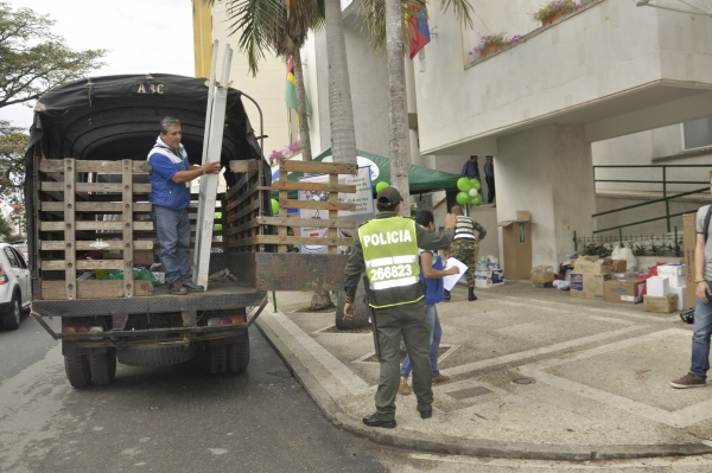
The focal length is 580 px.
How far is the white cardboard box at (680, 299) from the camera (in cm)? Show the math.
Edges: (677, 286), (681, 311)
Physical size ≈ 34.3 cm
Size in pixels = √((681 - 677)² + (311 - 286)²) = 25 px
Distance from the camera = focal length × physical size / size in pixels = 580 × 34.3 / 25 = 795.8 cm
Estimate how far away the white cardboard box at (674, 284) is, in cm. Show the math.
Edges: (660, 275), (685, 275)
Physical size ≈ 36.0 cm
Size in pixels = 685 - 660 = 25 px
Distance from the camera = focal length × physical size / size in pixels = 580 × 36.0 / 25 = 835.2 cm
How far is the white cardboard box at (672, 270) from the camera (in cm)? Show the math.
Edges: (657, 270), (685, 269)
Physical size ≈ 39.4 cm
Size in pixels = √((685 - 657)² + (270 - 269)²) = 28 px
Distance from the camera = focal length × physical size / size in pixels = 580 × 39.4 / 28 = 816.1 cm
